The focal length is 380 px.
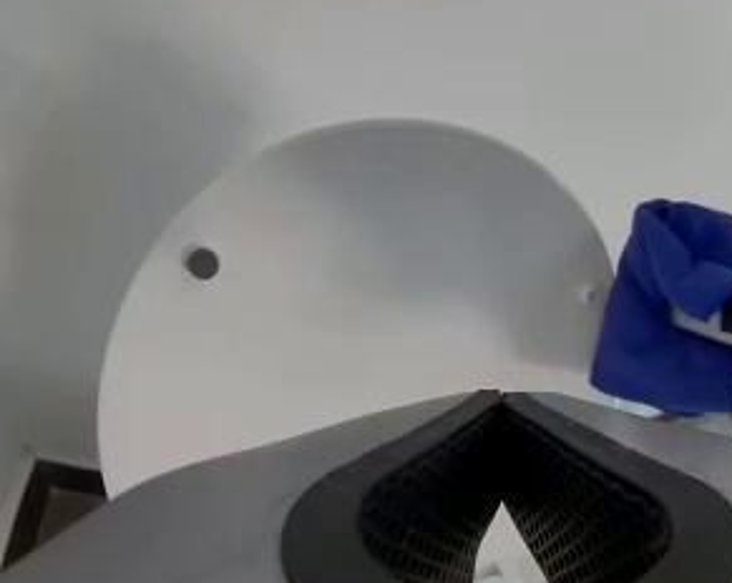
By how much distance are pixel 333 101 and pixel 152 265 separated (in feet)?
0.964

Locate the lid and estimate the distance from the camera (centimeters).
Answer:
[358,300], 24.1 centimeters

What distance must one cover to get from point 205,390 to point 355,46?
14.30 inches

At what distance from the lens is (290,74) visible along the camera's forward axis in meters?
0.386

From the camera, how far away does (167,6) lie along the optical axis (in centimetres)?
33.9

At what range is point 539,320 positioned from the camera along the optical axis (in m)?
0.272

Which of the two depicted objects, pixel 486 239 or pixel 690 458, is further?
pixel 486 239

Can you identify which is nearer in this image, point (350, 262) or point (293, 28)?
point (350, 262)

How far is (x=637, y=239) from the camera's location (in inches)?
8.08

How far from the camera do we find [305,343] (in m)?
0.243

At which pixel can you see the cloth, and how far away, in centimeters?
(662, 358), 20.2 centimeters

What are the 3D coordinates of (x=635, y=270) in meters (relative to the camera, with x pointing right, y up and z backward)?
(0.177, 0.008, -0.212)

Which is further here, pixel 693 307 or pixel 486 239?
pixel 486 239

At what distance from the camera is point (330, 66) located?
38.5 cm

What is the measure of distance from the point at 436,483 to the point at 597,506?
0.036 metres

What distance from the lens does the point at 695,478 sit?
0.053m

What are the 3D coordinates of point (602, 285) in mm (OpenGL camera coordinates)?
(180, -1, -257)

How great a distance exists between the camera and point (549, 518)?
0.087 meters

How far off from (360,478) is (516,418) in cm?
4.5
